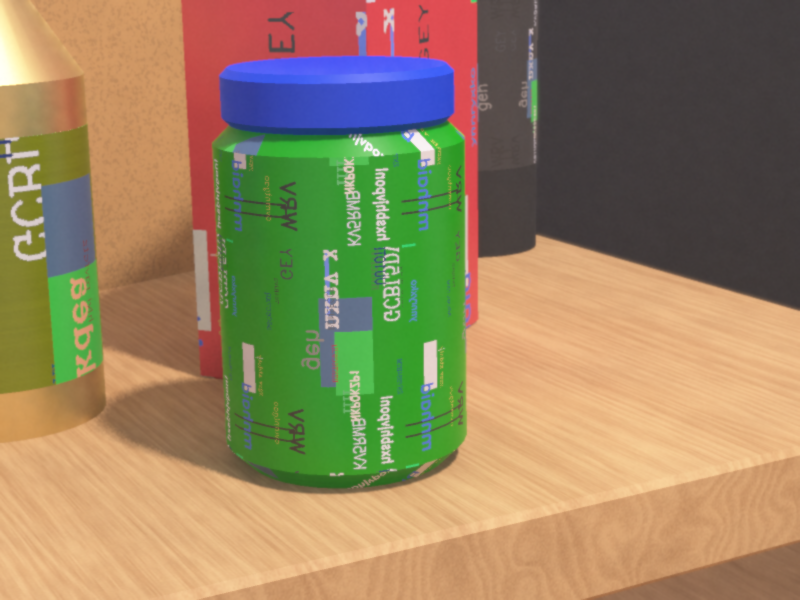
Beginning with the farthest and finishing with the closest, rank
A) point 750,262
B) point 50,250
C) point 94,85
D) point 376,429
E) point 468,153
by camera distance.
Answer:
point 750,262 → point 94,85 → point 468,153 → point 50,250 → point 376,429

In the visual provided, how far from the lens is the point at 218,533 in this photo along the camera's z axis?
0.365 metres

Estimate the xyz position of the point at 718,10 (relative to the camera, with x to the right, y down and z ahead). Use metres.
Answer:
(0.646, -0.587, 2.988)

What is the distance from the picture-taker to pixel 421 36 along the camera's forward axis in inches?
19.08

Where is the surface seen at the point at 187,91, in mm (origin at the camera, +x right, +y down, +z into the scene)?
(-68, -67, 472)

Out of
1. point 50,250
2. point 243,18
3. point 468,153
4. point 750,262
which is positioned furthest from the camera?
point 750,262

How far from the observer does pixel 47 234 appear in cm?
42.8

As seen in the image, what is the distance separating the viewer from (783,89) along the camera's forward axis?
118.22 inches

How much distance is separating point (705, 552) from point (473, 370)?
0.386ft

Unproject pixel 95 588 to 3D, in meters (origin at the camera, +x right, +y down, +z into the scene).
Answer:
(-0.069, 0.066, 0.335)

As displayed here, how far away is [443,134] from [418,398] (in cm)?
6.9

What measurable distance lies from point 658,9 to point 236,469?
2739mm

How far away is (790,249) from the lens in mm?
3077

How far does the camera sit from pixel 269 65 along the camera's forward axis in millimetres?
395

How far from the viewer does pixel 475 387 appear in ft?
1.571

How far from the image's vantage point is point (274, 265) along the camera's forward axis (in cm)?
37.6

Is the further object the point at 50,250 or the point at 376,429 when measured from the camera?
the point at 50,250

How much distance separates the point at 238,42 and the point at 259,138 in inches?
3.76

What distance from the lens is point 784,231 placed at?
10.073 ft

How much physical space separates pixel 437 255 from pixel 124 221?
0.273 meters

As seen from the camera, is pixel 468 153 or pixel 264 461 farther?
pixel 468 153

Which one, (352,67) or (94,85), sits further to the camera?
(94,85)

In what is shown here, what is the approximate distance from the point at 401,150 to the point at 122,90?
0.899 ft
